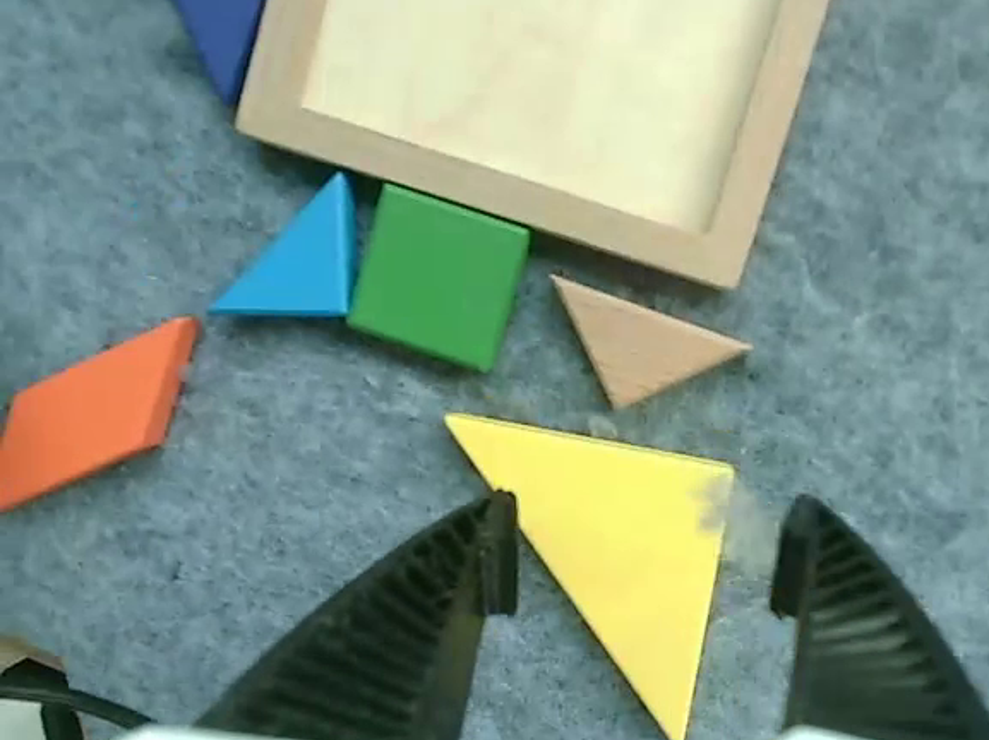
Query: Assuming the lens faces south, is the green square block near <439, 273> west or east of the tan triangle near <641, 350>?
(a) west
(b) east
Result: b
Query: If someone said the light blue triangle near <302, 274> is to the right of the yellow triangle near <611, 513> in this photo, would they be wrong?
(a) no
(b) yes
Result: b
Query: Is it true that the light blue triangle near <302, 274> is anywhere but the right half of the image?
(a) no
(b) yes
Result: b
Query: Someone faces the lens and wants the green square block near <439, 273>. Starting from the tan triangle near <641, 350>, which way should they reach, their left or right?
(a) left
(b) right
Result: b
